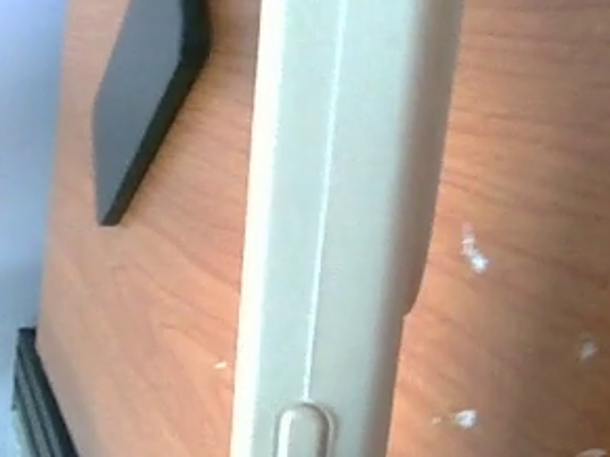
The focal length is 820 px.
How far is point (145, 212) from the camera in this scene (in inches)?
13.97

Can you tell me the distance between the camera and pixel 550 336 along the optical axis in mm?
136

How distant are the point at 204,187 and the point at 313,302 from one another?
0.781ft

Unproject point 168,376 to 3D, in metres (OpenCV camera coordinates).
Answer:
(-0.053, 0.057, 0.314)

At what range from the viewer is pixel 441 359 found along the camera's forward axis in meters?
0.162

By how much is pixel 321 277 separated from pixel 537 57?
101mm

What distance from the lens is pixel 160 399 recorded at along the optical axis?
1.063 feet

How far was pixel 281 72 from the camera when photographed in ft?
0.178

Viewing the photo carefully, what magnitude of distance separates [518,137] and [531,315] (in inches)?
1.24

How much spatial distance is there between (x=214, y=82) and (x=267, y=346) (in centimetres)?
23.9

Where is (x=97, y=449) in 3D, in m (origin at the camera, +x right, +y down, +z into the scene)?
(-0.108, 0.115, 0.415)

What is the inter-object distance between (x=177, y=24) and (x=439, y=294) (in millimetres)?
169

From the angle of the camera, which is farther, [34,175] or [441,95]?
[34,175]

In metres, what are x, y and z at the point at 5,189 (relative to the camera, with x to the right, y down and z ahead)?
(-0.231, -0.029, 0.634)

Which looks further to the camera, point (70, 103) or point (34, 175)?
point (34, 175)

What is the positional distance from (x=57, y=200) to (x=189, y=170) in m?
0.260

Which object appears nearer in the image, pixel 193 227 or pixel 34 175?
pixel 193 227

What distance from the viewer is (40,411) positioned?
53.0cm

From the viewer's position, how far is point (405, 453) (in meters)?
0.171

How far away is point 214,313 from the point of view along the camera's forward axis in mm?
274

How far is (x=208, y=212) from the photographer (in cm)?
28.5

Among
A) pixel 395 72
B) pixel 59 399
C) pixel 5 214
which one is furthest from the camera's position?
pixel 5 214

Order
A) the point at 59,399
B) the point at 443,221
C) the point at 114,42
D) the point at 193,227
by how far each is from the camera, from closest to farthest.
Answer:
the point at 443,221, the point at 193,227, the point at 114,42, the point at 59,399
